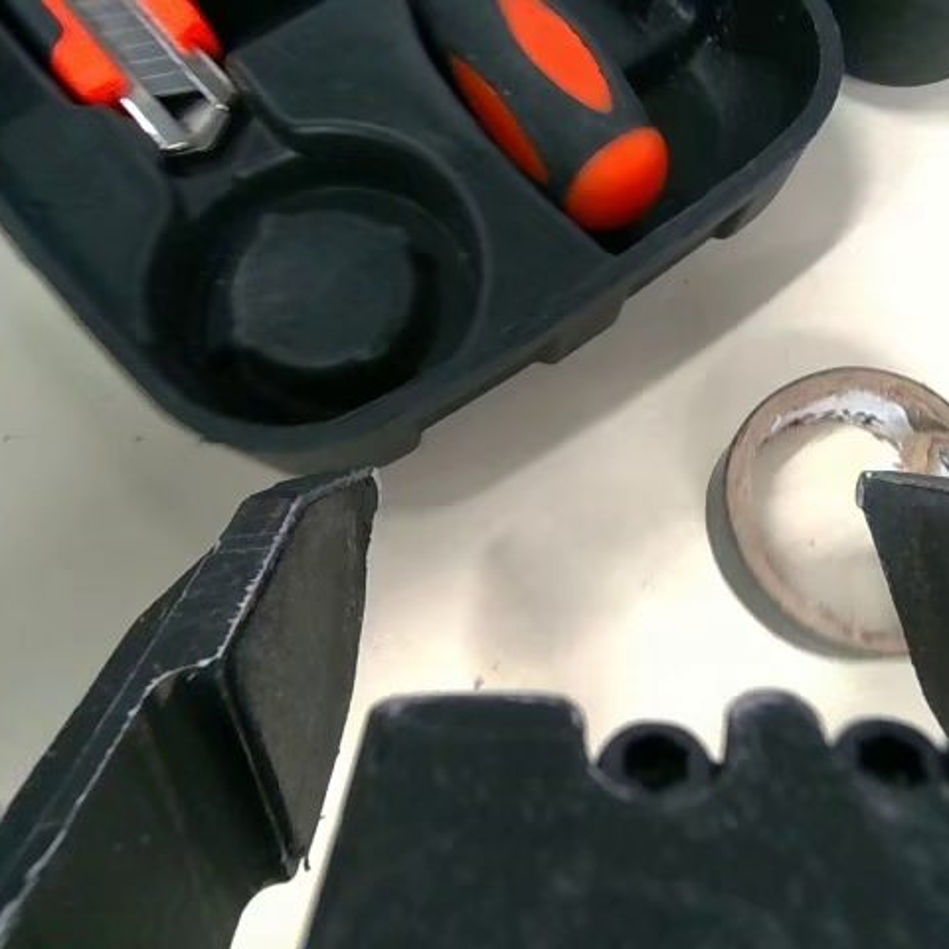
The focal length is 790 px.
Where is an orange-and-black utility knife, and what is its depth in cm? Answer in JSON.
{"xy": [141, 58], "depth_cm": 14.8}
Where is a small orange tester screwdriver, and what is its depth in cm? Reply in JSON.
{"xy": [546, 93], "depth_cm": 14.1}
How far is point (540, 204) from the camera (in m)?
0.14
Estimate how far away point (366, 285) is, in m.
0.14
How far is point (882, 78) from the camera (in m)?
0.17
